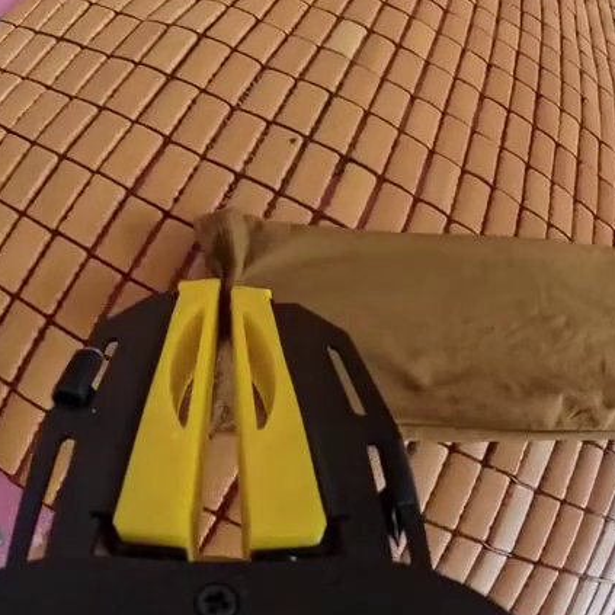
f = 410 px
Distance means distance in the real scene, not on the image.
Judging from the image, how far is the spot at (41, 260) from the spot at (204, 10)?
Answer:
0.209 m
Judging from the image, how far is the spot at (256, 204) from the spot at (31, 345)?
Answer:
0.146 m
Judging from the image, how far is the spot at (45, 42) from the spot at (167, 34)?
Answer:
0.092 m
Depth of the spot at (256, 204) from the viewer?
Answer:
0.222 m
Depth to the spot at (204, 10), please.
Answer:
0.240 m
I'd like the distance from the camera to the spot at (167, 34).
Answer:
0.230 m
